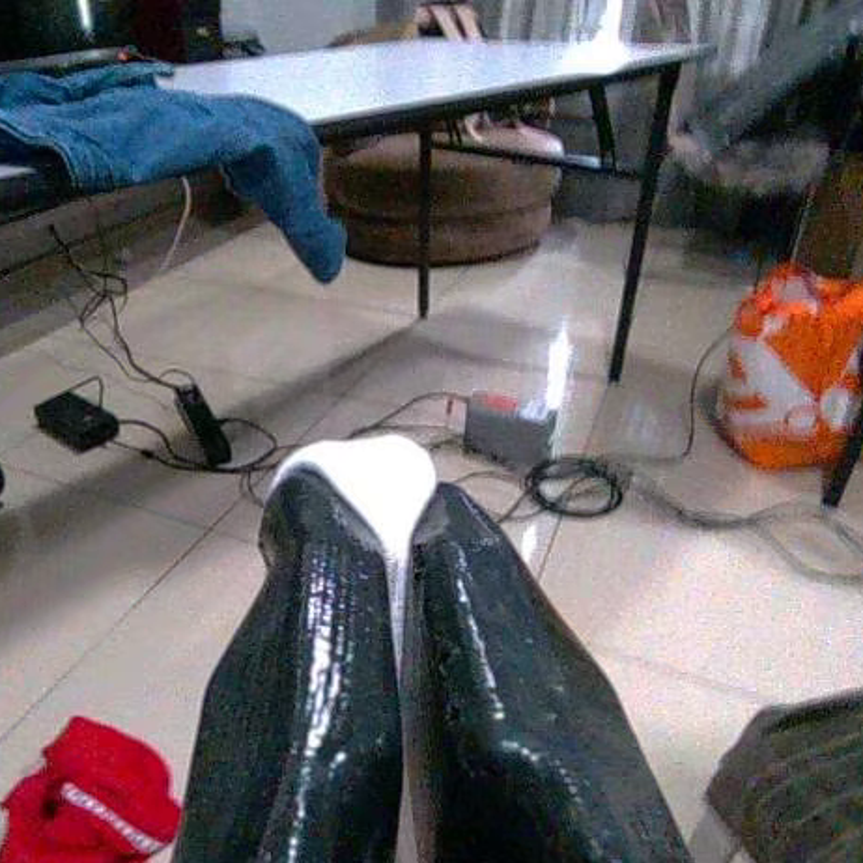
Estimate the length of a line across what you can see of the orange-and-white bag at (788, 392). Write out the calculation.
Actual size ≈ 34.3 cm
Edges: (775, 470), (810, 271)
Size in pixels = sqrt((810 - 775)^2 + (470 - 271)^2) = 202 px
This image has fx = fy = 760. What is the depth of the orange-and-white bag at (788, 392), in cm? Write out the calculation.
Depth = focal length * actual size / size in pixels = 760 * 34.3 / 202 = 129.0 cm
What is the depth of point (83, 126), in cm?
60.3
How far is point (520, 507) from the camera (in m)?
1.237
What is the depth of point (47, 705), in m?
0.952
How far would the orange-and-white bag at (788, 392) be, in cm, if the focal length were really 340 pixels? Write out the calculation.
Depth = focal length * actual size / size in pixels = 340 * 34.3 / 202 = 57.7 cm
